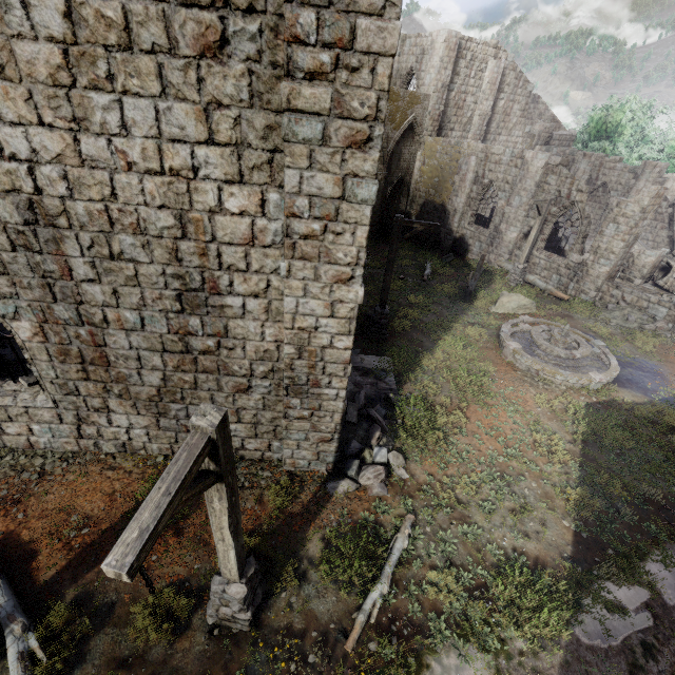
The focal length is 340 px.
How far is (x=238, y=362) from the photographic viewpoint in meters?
6.93

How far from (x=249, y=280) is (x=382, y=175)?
22.1 metres

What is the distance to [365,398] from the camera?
10117mm

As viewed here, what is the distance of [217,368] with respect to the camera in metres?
7.03

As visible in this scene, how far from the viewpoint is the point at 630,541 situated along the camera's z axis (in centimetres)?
732

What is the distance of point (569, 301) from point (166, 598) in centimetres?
2056

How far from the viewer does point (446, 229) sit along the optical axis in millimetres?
25109

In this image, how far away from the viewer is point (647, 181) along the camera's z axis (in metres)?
25.7

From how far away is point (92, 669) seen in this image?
5281 millimetres

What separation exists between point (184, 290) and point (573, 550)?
9.54 m

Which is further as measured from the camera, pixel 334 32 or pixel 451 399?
pixel 451 399

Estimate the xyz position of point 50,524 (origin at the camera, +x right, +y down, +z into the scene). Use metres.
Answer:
(-5.95, 3.88, 6.99)

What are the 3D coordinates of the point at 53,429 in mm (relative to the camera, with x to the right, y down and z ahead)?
(-6823, 2215, 8102)

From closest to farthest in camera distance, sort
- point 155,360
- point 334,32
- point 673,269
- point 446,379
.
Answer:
point 334,32 → point 155,360 → point 446,379 → point 673,269

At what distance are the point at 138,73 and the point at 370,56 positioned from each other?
296 cm

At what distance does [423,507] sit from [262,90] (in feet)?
27.7

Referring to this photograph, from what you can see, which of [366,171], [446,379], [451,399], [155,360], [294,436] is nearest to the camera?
[366,171]

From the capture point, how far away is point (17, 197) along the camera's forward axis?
17.1 ft

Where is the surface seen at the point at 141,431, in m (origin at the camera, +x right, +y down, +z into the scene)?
(-4.71, 2.27, 8.13)

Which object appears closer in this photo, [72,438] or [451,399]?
[72,438]

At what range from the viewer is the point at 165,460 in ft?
27.6

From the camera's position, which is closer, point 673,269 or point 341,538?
point 341,538

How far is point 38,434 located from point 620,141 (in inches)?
2186
